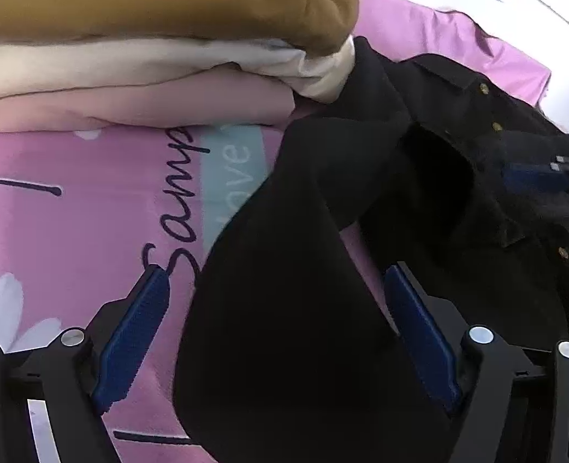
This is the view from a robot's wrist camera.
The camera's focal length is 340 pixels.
Checking: how far is the pink flowered bed sheet at [20, 242] from my camera right now? Use centimeters. Tell me briefly.

About 17 cm.

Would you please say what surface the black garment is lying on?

A pink printed sheet

Which lies at the greater depth: the spot at [57, 187] or the spot at [502, 59]? Tell me briefly.

The spot at [502, 59] lies farther out.

Do you think the spot at [392, 98] or the spot at [221, 455] is closer to the camera? Tell me briefly.

The spot at [221, 455], it seems.

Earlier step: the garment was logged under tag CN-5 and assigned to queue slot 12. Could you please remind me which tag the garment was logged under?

Tag CN-5

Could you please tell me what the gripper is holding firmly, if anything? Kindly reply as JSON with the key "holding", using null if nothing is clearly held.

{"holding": null}

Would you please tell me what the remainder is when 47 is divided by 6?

The remainder is 5 when 47 is divided by 6.

Which sits in front relative to the camera, the spot at [346, 52] or the spot at [138, 173]? Tell me briefly.

That would be the spot at [138, 173].

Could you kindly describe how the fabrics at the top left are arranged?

Folded and stacked

